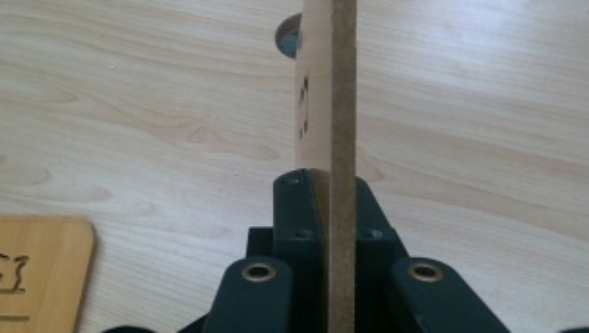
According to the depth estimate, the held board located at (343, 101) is 72 mm from the camera.
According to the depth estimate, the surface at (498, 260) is 230 mm from the camera.
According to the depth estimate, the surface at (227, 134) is 284 mm from the camera.
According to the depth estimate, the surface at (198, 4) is 348 mm from the camera.
